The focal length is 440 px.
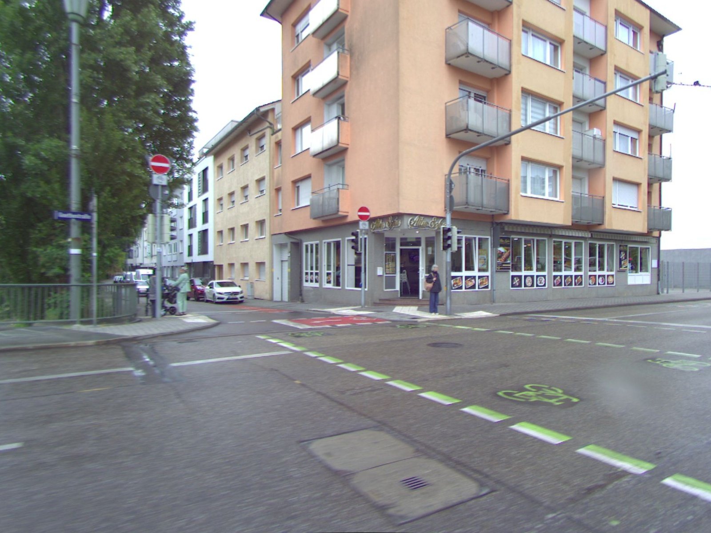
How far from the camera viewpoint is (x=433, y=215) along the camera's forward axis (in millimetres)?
17765

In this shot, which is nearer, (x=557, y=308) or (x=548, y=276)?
(x=557, y=308)

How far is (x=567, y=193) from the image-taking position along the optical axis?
69.0 ft

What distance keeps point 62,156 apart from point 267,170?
1519 centimetres

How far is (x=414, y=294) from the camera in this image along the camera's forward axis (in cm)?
1881

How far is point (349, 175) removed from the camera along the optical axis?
1939 cm

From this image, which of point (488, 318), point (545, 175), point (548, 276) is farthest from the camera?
point (548, 276)

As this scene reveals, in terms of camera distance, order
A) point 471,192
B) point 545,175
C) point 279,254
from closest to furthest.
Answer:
point 471,192, point 545,175, point 279,254

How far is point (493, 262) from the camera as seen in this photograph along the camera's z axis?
19.7m

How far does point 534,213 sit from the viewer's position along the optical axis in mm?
19665

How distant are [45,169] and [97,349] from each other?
7.94 metres

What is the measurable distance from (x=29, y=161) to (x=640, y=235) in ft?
99.8

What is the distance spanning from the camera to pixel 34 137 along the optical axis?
1373cm

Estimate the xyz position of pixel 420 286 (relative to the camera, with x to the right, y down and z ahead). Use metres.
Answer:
(2.88, 0.84, 19.15)

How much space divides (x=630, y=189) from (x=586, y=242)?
4.26 meters

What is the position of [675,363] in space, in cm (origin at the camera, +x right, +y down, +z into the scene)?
(526, 153, 707)

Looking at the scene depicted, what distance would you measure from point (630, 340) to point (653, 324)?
3107 millimetres

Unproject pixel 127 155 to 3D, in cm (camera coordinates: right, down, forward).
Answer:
(-716, -337, 1396)

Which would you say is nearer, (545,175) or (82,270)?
(82,270)

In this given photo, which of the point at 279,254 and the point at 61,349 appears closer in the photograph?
the point at 61,349

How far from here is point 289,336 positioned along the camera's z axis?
992cm

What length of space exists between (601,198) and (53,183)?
78.8ft

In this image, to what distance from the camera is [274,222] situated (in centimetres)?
2754
